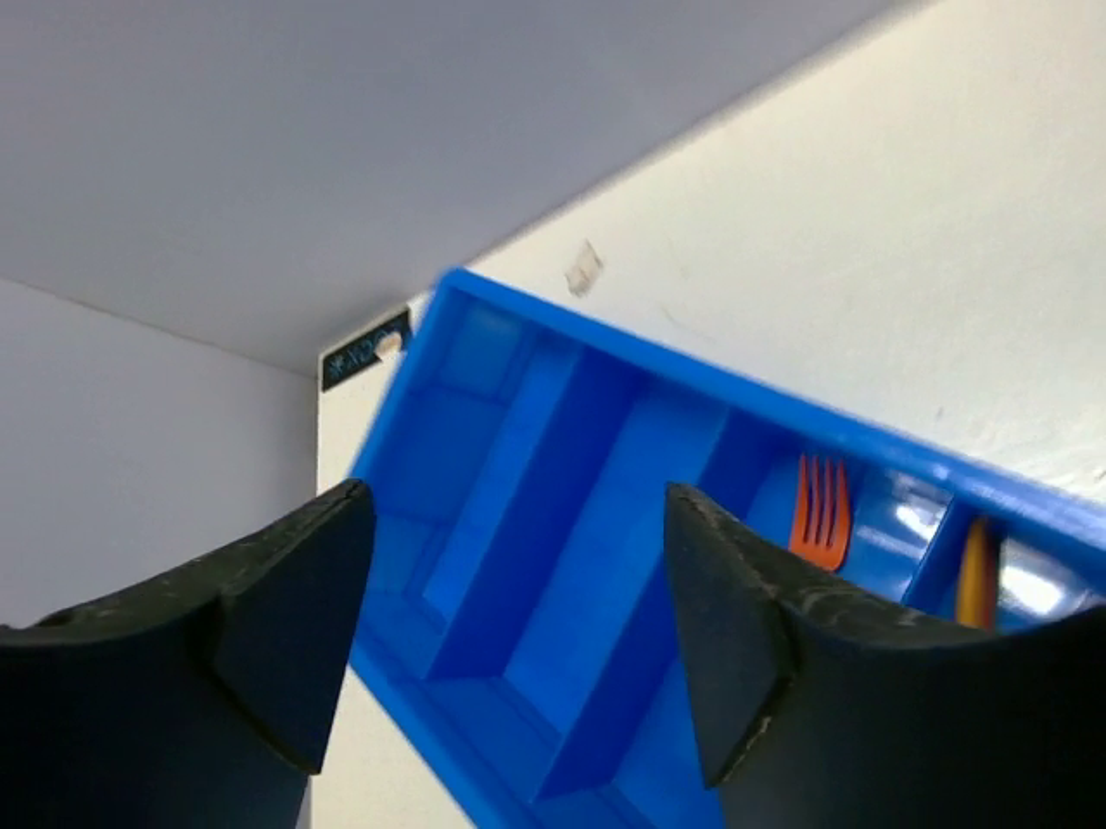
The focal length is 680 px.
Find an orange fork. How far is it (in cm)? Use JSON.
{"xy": [821, 510], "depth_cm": 28.0}
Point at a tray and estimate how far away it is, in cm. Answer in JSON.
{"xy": [571, 499], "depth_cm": 34.9}
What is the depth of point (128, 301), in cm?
47.7
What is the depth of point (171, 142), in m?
0.359
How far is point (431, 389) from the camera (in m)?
0.366
